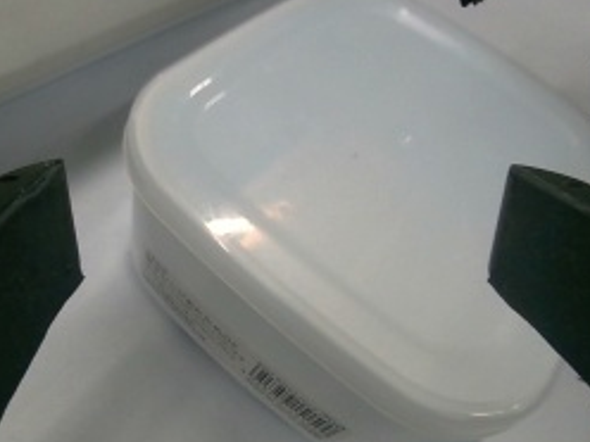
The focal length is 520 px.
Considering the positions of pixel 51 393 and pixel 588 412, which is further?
pixel 588 412

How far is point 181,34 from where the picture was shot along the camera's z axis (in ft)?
0.767

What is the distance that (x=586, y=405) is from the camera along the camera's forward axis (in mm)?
194

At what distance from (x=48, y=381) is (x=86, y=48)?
125mm

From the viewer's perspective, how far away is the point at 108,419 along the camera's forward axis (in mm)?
139

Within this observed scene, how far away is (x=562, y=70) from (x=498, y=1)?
66mm

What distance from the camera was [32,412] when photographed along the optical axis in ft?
0.439

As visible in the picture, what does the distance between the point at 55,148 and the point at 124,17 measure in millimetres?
65

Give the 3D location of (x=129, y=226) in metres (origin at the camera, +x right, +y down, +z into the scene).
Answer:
(-0.057, 0.002, 0.173)

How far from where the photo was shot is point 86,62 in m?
0.200

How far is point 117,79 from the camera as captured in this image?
0.679 ft

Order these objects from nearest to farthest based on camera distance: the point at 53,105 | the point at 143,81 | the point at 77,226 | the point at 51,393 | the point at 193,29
the point at 51,393
the point at 77,226
the point at 53,105
the point at 143,81
the point at 193,29

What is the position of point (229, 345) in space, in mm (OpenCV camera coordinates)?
(-19, 35, 147)

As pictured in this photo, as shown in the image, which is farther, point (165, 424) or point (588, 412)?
point (588, 412)

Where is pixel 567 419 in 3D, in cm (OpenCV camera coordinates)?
(9.3, 6.8, 18.8)

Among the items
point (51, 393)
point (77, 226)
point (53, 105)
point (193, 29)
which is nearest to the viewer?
point (51, 393)

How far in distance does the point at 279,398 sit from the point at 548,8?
34.0 centimetres

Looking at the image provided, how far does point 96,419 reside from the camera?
138 millimetres

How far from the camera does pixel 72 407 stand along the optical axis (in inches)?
5.43

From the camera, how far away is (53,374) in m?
0.140

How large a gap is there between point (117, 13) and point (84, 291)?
118 millimetres

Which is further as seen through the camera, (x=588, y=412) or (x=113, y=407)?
(x=588, y=412)
